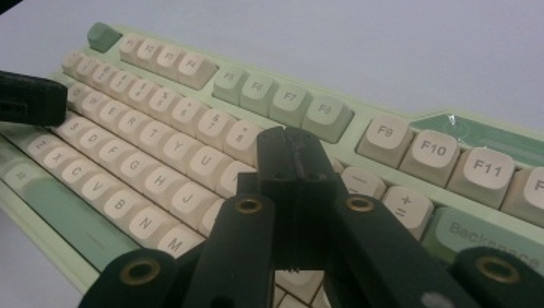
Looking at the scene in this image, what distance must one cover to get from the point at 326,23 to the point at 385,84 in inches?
3.01

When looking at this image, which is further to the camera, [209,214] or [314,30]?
[314,30]

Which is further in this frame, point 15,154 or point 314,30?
point 314,30

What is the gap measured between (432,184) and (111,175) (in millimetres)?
149

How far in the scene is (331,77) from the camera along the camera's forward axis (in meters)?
0.215

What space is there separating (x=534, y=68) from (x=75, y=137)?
0.860 ft

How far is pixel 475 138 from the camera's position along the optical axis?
0.135 meters

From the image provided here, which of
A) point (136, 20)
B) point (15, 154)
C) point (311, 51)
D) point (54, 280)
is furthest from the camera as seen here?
point (136, 20)

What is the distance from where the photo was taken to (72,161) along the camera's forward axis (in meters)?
0.170

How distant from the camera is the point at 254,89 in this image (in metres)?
0.164

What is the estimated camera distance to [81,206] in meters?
0.155

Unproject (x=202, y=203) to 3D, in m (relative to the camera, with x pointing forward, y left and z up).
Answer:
(0.141, 0.030, -0.022)

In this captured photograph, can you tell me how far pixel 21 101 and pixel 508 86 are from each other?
268 mm

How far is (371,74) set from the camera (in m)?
0.209

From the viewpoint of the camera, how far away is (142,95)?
183 millimetres

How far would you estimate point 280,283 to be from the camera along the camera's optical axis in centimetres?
11.9

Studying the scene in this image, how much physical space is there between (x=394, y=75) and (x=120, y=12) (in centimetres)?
26.6

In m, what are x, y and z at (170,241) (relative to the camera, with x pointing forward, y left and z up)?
(0.133, 0.042, -0.036)

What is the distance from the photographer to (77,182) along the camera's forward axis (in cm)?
16.1

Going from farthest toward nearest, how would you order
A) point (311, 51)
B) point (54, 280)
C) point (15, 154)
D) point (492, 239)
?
point (311, 51) → point (15, 154) → point (54, 280) → point (492, 239)

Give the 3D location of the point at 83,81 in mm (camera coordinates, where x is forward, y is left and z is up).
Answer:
(210, 124, 47)

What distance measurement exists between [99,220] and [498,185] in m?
0.164

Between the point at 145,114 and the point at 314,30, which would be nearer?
the point at 145,114
